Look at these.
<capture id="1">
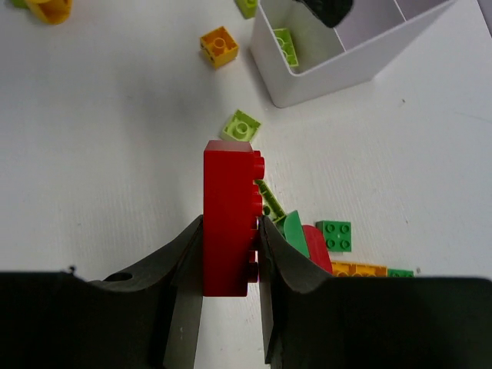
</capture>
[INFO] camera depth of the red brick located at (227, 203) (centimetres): 12
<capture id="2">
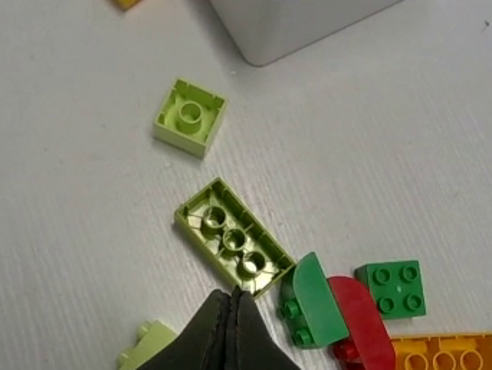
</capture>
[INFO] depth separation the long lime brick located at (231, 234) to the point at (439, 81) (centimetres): 6
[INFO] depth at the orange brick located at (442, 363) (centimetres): 31
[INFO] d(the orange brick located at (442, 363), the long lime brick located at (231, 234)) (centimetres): 14
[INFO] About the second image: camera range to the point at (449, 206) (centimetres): 35
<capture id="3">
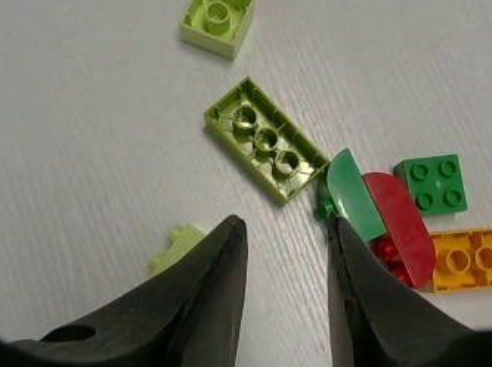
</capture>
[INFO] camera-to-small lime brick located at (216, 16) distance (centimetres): 33
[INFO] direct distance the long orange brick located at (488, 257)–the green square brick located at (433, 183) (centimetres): 5
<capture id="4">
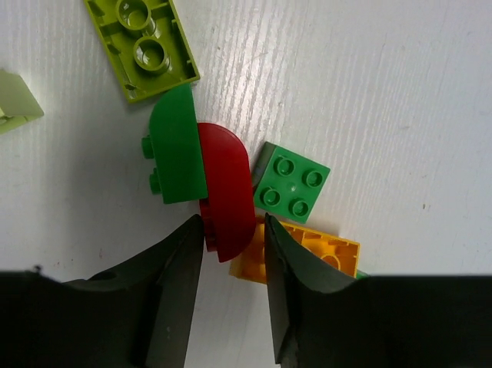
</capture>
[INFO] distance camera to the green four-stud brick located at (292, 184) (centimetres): 15
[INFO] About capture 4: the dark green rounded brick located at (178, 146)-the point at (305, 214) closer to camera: dark green rounded brick located at (178, 146)
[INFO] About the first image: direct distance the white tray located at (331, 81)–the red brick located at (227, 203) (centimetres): 26
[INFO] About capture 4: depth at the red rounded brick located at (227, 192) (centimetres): 13
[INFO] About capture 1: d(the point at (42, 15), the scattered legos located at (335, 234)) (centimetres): 39
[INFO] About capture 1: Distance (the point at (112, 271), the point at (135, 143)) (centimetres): 13
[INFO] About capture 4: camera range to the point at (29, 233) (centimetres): 15
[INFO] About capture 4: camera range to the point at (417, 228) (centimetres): 19
